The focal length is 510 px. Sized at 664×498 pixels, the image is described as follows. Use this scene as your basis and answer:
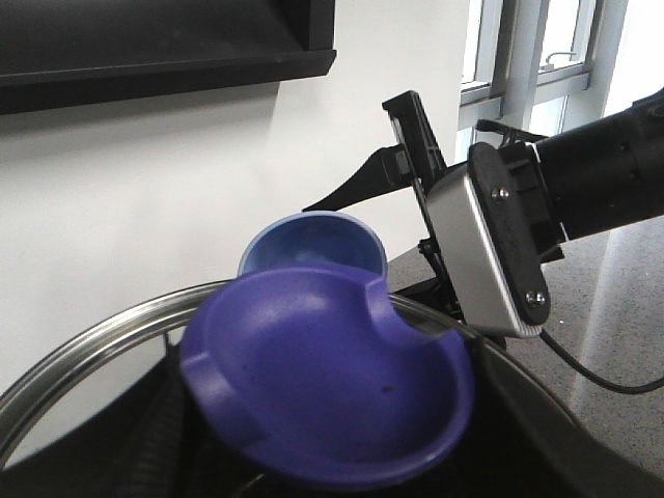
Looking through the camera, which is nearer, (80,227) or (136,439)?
(136,439)

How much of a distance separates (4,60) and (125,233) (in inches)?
7.11

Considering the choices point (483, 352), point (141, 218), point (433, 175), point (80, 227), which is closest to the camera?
point (483, 352)

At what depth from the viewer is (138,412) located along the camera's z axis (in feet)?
0.25

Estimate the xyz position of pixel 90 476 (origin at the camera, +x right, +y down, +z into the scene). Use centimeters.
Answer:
(-2.9, 3.0, 6.2)

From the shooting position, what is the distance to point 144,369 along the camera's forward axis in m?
0.17

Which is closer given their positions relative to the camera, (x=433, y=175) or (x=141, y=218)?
(x=433, y=175)

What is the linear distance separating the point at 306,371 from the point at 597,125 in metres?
0.23

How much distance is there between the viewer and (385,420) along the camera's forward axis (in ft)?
0.30

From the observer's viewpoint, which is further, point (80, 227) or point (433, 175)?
point (80, 227)

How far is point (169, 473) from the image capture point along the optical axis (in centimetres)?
7.1

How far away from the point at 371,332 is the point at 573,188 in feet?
0.62

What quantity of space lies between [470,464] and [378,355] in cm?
2.4

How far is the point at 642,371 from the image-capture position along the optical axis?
55.1cm

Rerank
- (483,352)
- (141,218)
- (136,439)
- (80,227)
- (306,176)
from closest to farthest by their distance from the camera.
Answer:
(136,439) < (483,352) < (80,227) < (141,218) < (306,176)

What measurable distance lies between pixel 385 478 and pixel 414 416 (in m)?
0.01

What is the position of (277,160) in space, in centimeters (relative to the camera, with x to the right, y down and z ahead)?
(-5.9, -7.3, 54.6)

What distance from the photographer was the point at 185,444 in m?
0.08

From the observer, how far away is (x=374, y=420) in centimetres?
9.1

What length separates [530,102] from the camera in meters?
1.59

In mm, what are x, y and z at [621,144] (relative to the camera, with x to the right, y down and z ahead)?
(137, -40, 244)

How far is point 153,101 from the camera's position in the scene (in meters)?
0.42

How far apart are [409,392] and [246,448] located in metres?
0.03
